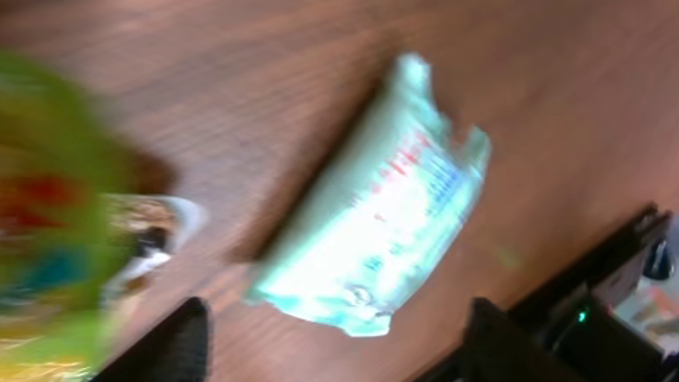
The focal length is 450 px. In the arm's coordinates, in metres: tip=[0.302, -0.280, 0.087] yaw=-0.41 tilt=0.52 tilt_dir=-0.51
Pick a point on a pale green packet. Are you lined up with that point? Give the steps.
Pale green packet: at (374, 225)
Going straight down, the gripper lands at: (198, 140)
Gap right in the picture ≈ 0.060 m
Gap up in the picture ≈ -0.040 m
Picture right, in the arm's axes = (cos(yaw), sin(yaw)) = (cos(-0.41), sin(-0.41)) = (0.917, -0.399)
Picture up, in the arm's axes = (-sin(yaw), cos(yaw)) = (0.399, 0.917)
Move = gap right × picture right + gap up × picture up = 0.060 × (0.917, -0.399) + (-0.040) × (0.399, 0.917) = (0.039, -0.061) m
New position = tip + move = (0.302, -0.280) + (0.039, -0.061) = (0.341, -0.341) m
Distance to move = √(0.039² + (-0.061)²) = 0.072 m
Lined up (within 0.02 m)? 0.072 ≥ 0.02, so no
